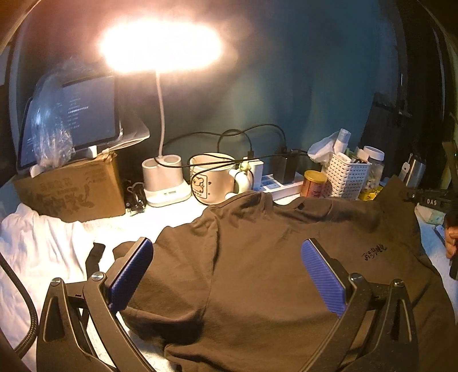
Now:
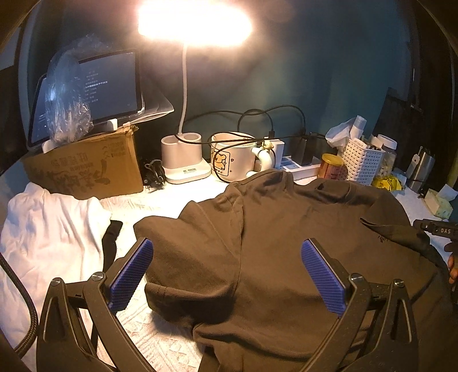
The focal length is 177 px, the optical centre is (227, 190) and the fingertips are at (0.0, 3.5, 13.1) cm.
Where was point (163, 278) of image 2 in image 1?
[138, 301]
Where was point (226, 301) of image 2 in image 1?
[193, 325]
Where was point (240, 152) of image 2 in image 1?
[217, 175]
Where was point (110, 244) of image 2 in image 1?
[93, 266]
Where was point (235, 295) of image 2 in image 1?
[203, 320]
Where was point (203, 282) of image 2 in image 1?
[173, 307]
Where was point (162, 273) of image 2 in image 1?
[137, 296]
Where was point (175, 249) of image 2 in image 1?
[148, 275]
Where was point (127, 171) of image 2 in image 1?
[109, 196]
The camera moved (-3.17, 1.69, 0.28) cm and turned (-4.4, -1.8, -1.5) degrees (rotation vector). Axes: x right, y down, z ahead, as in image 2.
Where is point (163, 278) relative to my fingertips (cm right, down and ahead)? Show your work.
Match in image 1: (138, 301)
Lens distortion: too large to triangulate
Depth ≈ 16.7 cm
Right of the camera ≈ -7.0 cm
Down from the camera ≈ 9.7 cm
Offset = (right, down, depth) - fingertips = (-7.0, 9.7, 16.7) - (0.0, 3.5, 13.1) = (-7.0, 6.2, 3.6) cm
Is that point where the fingertips would close? no
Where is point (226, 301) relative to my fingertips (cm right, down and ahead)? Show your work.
Match in image 1: (193, 325)
Lens distortion: too large to triangulate
Depth ≈ 14.7 cm
Right of the camera ≈ -0.1 cm
Down from the camera ≈ 10.7 cm
Offset = (right, down, depth) - fingertips = (-0.1, 10.7, 14.7) - (0.0, 3.5, 13.1) = (-0.1, 7.2, 1.6) cm
Is that point where the fingertips would close? no
